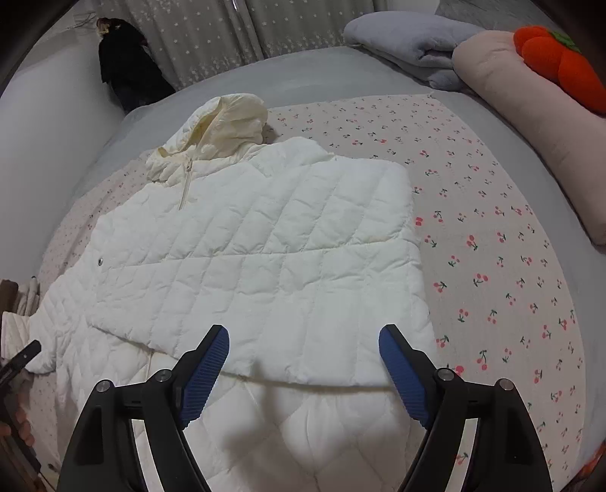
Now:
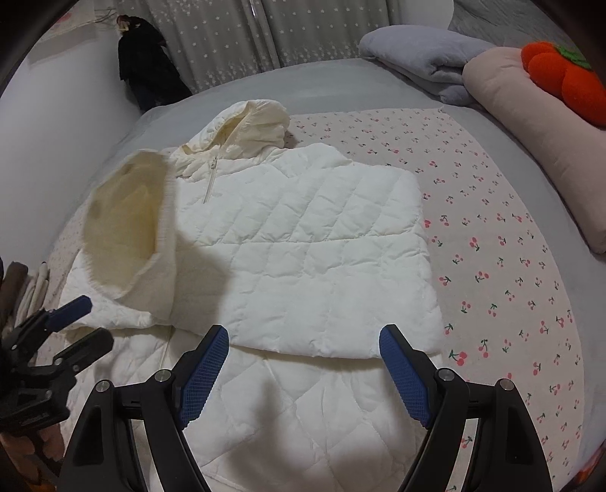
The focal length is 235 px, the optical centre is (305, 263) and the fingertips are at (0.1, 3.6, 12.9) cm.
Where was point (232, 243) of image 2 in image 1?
[203, 256]
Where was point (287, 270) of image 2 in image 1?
[262, 286]
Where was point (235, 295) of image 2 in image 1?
[208, 314]
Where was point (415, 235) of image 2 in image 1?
[404, 241]
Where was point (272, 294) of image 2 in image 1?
[246, 314]
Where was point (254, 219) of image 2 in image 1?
[225, 229]
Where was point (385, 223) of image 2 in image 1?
[369, 229]
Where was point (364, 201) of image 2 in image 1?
[345, 203]
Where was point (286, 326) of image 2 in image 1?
[261, 349]
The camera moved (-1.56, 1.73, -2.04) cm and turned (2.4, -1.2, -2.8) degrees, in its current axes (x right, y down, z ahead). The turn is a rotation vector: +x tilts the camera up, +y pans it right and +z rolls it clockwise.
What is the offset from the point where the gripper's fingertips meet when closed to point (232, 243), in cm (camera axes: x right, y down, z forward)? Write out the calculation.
Same point in image 1: (203, 256)
Lens distortion: too large to triangulate
Depth by eye ≈ 21.6 cm
Right of the camera ≈ -7.0 cm
Down from the camera ≈ -1.9 cm
From the fingertips = (right, down, depth) - fingertips = (-7.0, -1.9, 21.6) - (0.1, 3.6, 12.9) = (-7.1, -5.5, 8.7) cm
If I closed now, would that point be between the fingertips? no
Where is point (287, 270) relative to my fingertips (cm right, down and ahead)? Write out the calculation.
Same point in image 1: (262, 286)
Lens distortion: small
Without the rotation = (262, 286) rotated by (-2.4, 1.2, 2.8) degrees = (266, 294)
Shift in y = 294 - 270 = 24 px
Pixels from centre = 294 - 263 = 31 px
Depth = (focal length · move down - pixels from centre · move ahead) / shift = (235 · 1.73 - 31 · (-2.04)) / 24 = (406.55 - (-63.24)) / 24 = 469.79 / 24 = 19.6 cm
Right of the camera = (x - centre x) · depth / focal length = (287 - 305) · 19.6 / 235 = -1.5 cm
Down from the camera = (y - centre y) · depth / focal length = (270 - 263) · 19.6 / 235 = 0.6 cm
From the fingertips = (right, down, depth) - fingertips = (-1.5, 0.6, 19.6) - (0.1, 3.6, 12.9) = (-1.6, -3.0, 6.7) cm
If I closed now, would that point be between the fingertips? no
